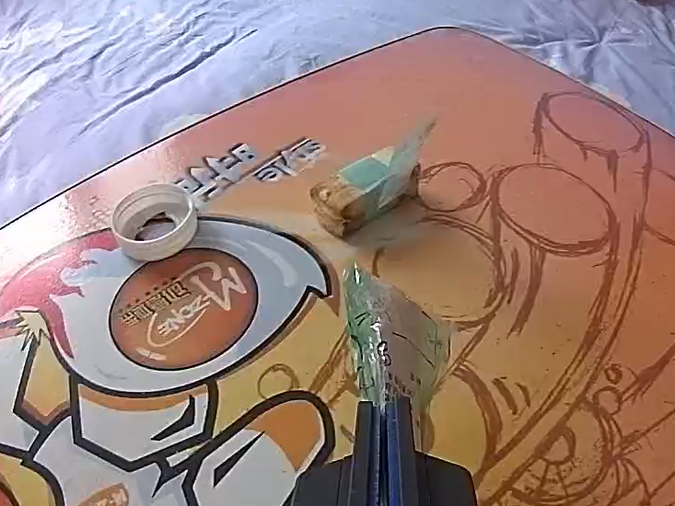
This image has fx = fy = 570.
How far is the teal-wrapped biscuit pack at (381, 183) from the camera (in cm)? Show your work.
Real size ~ 2.6 cm
Edges: (365, 156), (395, 205)
Size in the image = sqrt((395 - 365)**2 + (205 - 156)**2) = 57 px
Distance = focal length * real size / size in the image = 570 * 2.6 / 57 = 26.0 cm
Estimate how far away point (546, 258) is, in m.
0.24
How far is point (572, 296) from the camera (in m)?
0.23
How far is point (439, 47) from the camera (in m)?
0.37
